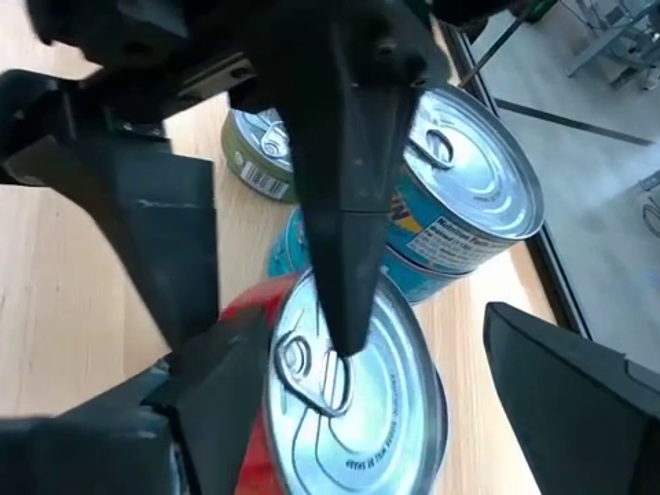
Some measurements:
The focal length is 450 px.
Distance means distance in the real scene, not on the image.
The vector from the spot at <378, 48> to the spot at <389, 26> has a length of 0.5 centimetres.
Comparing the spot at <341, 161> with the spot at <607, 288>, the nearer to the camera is the spot at <341, 161>.
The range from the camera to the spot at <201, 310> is 14.3 centimetres.
